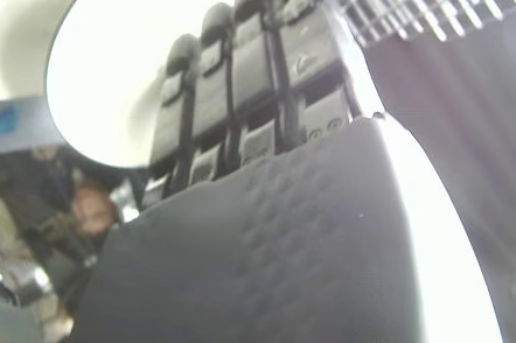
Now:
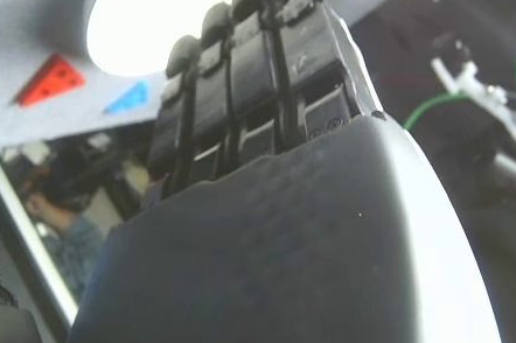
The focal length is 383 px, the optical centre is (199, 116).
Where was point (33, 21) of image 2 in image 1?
out of view
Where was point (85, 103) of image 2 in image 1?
out of view
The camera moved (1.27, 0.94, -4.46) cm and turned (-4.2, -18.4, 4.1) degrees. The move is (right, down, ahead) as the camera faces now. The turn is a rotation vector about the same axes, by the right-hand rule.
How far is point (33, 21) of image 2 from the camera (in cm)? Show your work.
In image 1: out of view, so can't triangulate
Estimated depth ≈ 21.8 cm
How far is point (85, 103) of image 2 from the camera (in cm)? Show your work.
In image 1: out of view, so can't triangulate
Estimated depth ≈ 36.6 cm
